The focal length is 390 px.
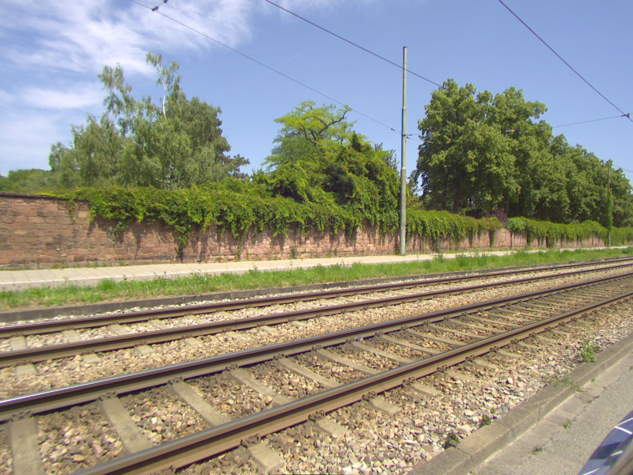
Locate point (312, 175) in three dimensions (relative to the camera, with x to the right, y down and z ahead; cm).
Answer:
(-22, -341, 2241)

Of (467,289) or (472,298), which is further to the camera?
(467,289)

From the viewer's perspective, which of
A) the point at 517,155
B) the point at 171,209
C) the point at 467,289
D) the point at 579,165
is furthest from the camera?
the point at 579,165

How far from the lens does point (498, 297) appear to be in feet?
33.1

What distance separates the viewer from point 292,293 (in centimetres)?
979

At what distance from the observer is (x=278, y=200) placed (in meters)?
17.1

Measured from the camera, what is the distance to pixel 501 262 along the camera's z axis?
61.0 feet

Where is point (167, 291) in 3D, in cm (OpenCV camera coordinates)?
(-309, 109, 815)

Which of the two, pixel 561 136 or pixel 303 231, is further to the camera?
pixel 561 136

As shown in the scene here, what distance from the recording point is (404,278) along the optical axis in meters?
12.8

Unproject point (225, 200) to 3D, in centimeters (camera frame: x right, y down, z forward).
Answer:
(-347, -136, 1488)

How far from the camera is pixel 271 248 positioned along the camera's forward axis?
660 inches

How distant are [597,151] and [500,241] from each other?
5174 cm

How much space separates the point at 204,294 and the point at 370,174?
588 inches

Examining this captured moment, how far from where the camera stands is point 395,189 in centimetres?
2264

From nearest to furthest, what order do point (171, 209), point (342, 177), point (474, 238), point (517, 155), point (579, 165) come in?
point (171, 209), point (342, 177), point (474, 238), point (517, 155), point (579, 165)

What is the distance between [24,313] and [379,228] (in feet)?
57.1

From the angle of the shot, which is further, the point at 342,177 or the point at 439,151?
the point at 439,151

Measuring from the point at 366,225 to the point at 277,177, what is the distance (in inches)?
231

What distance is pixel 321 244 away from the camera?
18811 millimetres

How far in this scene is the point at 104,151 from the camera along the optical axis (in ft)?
122

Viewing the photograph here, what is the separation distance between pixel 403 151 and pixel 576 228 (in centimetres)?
3612

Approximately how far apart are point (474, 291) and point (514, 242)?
2747 centimetres
